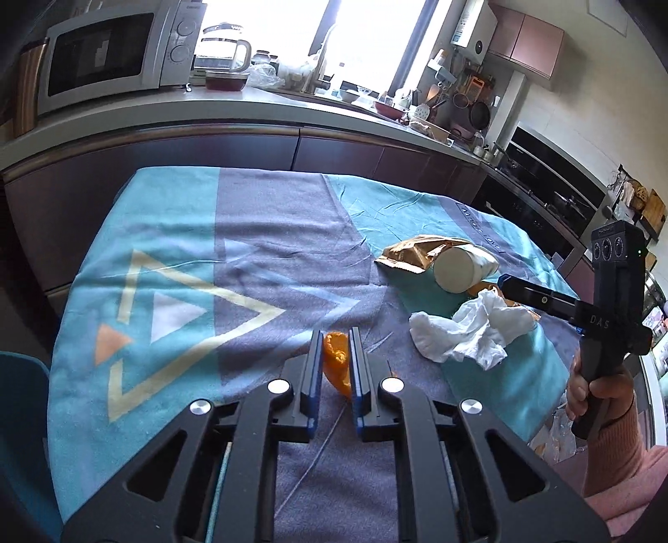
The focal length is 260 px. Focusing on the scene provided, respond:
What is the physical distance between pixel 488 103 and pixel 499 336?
7.523 ft

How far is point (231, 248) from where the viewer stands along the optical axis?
22.2cm

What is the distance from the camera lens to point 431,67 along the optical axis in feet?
4.014

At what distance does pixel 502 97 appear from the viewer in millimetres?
1425

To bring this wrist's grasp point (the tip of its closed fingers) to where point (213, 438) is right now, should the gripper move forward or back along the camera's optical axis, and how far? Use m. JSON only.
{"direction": "back", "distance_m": 0.071}

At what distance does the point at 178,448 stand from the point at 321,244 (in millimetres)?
237

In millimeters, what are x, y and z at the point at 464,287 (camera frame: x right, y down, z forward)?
(146, 19, 268)

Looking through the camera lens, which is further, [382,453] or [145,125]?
[145,125]

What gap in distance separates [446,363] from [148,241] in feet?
0.954

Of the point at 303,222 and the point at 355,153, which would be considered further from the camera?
the point at 355,153

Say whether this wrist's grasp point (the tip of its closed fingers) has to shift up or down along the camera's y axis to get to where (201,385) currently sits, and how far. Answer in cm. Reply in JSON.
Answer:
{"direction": "down", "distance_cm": 3.4}

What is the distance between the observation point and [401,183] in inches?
38.99

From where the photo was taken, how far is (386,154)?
2.654 feet

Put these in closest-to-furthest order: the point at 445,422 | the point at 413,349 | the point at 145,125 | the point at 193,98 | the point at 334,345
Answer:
the point at 445,422 → the point at 334,345 → the point at 413,349 → the point at 145,125 → the point at 193,98

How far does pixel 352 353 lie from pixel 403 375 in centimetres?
10.3

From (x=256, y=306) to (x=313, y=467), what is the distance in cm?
12.1

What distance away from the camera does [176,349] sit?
0.135 metres

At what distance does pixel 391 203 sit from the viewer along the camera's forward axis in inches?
16.55

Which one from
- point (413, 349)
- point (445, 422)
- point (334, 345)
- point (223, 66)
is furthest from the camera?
point (223, 66)

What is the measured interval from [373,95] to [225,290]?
1.651 meters

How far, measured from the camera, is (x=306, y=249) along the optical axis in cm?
25.6

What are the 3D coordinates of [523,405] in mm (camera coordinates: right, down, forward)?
(193, 138, 183)

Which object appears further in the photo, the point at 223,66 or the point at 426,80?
the point at 426,80

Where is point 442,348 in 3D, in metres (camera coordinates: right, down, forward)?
(0.088, 0.064, 0.192)

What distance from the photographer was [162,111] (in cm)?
32.0

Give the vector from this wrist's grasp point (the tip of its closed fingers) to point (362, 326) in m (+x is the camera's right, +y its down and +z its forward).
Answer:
(0.022, 0.010, 0.075)

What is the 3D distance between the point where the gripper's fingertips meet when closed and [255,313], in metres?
0.079
